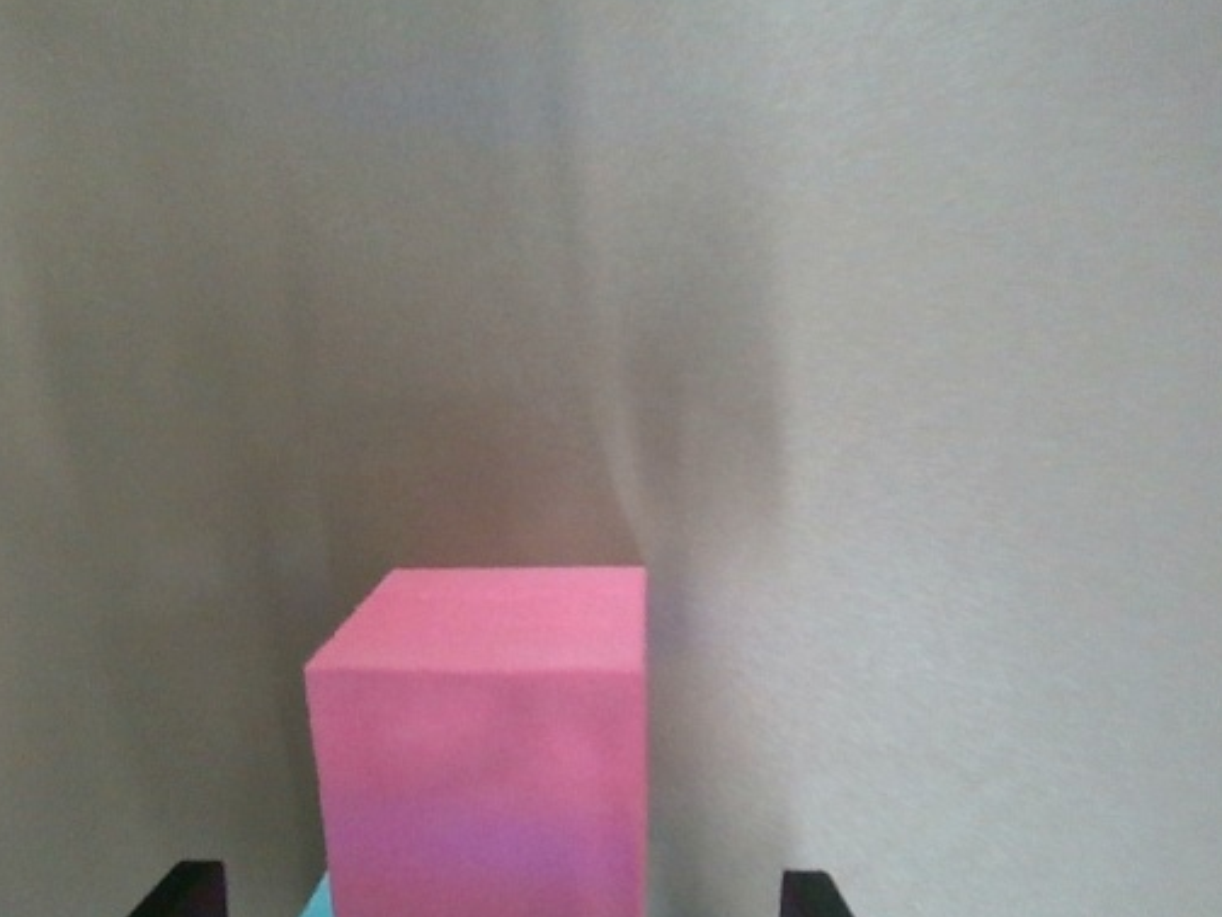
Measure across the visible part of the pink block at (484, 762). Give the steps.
True size ≈ 5.8 cm
Edges: (318, 762), (646, 762)
Apparent size = 646 − 318 = 328 px
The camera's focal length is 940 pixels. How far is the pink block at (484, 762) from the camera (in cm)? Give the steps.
Depth = focal length × true size ÷ apparent size = 940 × 5.8 ÷ 328 = 16.6 cm
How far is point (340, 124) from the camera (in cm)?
19.4
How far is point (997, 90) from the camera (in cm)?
17.9
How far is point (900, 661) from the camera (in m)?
0.212
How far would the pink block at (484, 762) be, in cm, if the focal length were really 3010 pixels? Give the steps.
Depth = focal length × true size ÷ apparent size = 3010 × 5.8 ÷ 328 = 53.2 cm
